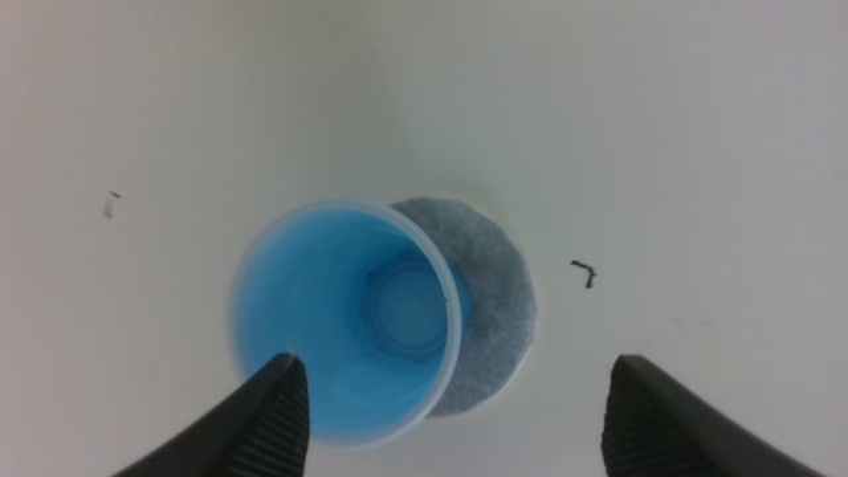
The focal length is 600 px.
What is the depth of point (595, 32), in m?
0.248
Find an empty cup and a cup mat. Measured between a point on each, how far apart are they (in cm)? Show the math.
Empty cup: pixel (347, 318), depth ≈ 24.9 cm
Cup mat: pixel (489, 308), depth ≈ 25.0 cm
Gap across the image ≈ 5.9 cm
Depth gap = 25.0 − 24.9 = 0.1 cm
Straight-line distance = √(gap across the image² + depth gap²) = √(5.9² + 0.1²) = 5.9 cm
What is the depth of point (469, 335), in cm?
25.0
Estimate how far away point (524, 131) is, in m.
0.255
